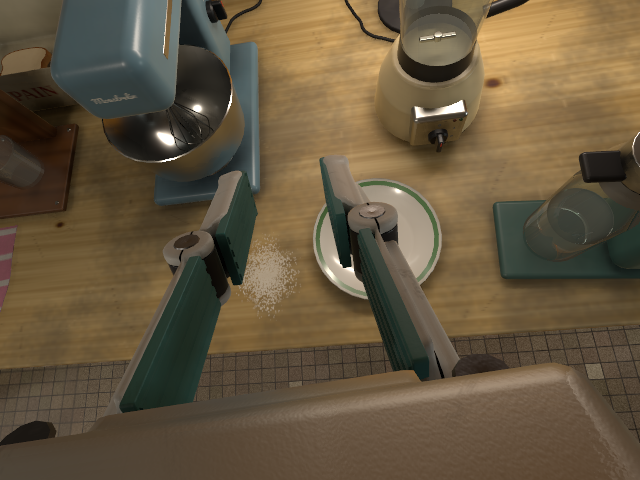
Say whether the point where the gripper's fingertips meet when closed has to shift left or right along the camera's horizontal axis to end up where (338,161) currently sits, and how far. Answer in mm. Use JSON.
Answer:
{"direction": "right", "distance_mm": 23}

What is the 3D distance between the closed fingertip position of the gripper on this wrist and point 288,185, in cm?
48.1

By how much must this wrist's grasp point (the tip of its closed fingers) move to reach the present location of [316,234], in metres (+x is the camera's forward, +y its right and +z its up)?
(0.421, 0.009, -0.008)

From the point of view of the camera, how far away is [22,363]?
2.031 feet

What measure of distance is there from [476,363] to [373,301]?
0.181ft

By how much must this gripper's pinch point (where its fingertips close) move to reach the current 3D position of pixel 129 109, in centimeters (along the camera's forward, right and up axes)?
(27.1, -20.9, 13.7)

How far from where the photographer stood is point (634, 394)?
1.248 meters

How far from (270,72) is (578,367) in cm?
136.9

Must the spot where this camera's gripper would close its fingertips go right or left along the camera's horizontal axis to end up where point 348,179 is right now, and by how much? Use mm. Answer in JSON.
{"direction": "right", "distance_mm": 27}

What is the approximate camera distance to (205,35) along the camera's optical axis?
60.5cm

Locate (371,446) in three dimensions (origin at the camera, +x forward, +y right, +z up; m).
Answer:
(0.046, 0.006, -0.025)

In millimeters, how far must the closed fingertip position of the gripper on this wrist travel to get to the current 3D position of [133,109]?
366

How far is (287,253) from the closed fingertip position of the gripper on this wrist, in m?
0.441

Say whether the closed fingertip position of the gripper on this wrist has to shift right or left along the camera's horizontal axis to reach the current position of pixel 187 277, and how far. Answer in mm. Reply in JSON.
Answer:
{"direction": "left", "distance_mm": 25}

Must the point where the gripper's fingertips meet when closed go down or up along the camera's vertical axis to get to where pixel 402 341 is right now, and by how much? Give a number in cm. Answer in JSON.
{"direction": "down", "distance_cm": 3.9}

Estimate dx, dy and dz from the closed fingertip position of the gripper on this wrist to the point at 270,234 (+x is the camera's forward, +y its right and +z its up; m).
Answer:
(0.452, -0.067, -0.008)

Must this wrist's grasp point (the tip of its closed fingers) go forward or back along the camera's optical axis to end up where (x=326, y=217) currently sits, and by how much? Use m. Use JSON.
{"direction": "forward", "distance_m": 0.430}

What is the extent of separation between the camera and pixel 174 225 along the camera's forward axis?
2.144 feet

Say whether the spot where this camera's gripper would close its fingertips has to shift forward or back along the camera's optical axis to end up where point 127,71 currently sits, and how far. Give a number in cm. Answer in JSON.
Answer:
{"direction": "forward", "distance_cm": 21.9}

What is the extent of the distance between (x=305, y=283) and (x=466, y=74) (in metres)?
0.382
